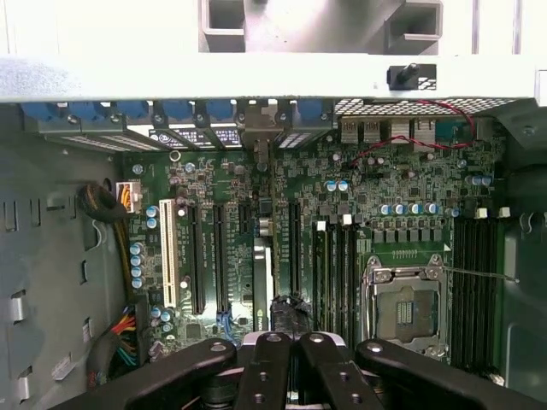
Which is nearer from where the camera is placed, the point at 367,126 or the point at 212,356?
the point at 212,356

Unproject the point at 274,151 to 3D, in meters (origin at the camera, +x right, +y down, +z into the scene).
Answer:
(0.002, -0.047, 0.276)

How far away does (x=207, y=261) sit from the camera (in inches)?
10.98

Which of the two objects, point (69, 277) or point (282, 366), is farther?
point (69, 277)

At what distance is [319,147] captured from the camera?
0.907 feet

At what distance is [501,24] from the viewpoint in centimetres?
30.2

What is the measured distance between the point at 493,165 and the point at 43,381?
35.5cm

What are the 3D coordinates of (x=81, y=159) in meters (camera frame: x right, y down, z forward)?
(-0.124, -0.032, 0.216)

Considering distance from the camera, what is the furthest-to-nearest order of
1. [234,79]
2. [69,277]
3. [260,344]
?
1. [69,277]
2. [234,79]
3. [260,344]

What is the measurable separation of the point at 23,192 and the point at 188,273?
0.462ft

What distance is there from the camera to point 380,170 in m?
0.28

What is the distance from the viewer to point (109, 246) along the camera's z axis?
0.843 feet

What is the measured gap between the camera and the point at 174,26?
0.28 metres

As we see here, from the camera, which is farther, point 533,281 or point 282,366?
point 533,281

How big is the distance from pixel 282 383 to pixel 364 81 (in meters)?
0.11

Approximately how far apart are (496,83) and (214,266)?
0.736 ft

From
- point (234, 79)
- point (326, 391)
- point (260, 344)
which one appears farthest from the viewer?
point (234, 79)

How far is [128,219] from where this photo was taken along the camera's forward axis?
27.0cm

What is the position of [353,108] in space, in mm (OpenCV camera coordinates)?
(53, -66, 222)

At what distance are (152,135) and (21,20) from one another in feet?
0.62

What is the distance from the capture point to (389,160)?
281 mm

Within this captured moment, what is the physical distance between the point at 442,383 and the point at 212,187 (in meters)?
0.22

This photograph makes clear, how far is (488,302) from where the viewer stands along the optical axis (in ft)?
0.97
